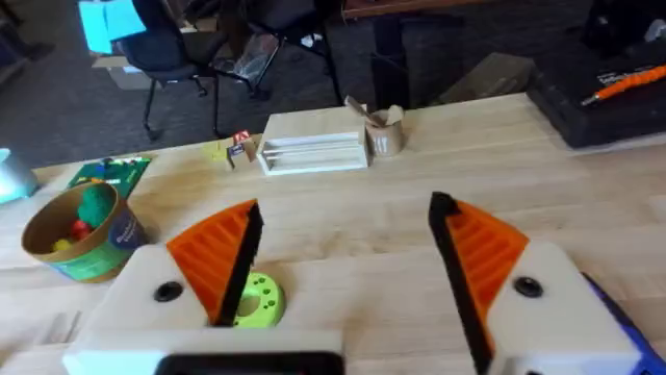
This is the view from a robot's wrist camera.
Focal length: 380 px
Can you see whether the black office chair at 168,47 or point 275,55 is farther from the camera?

I'd go with point 275,55.

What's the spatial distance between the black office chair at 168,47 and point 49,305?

Around 1.81 meters, point to point.

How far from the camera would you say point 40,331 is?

Maybe 0.54 meters.

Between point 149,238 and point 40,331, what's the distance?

About 0.19 meters apart.

